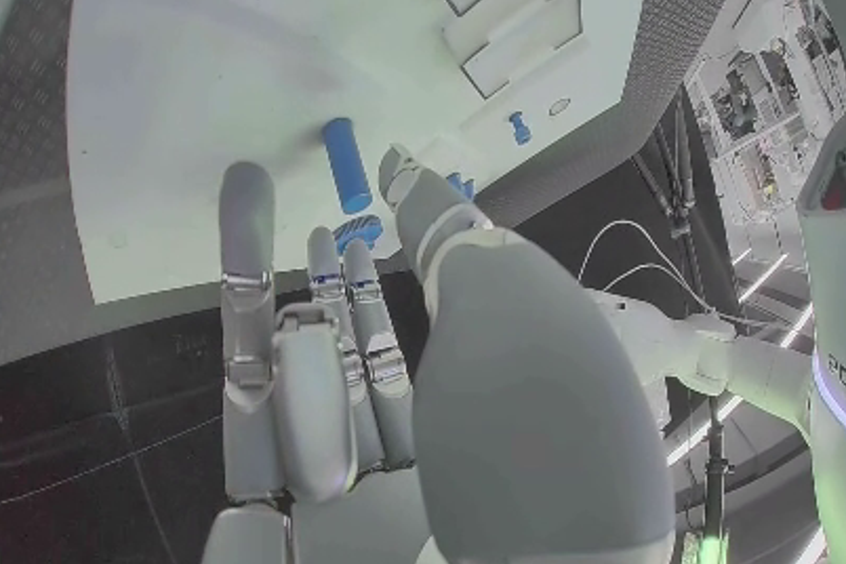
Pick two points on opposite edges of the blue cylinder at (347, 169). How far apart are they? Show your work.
True size ~ 4.2 cm
Opposite edges: (334, 121), (359, 210)
Size in the image = sqrt((359 - 334)**2 + (210 - 121)**2) = 92 px
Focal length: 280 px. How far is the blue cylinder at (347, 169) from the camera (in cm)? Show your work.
Distance from the camera = focal length * true size / size in the image = 280 * 4.2 / 92 = 12.8 cm
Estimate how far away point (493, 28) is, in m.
0.111
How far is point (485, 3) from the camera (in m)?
0.098
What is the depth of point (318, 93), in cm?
12.1
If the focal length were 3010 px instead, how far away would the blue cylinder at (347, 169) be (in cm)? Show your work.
Distance from the camera = focal length * true size / size in the image = 3010 * 4.2 / 92 = 137.4 cm
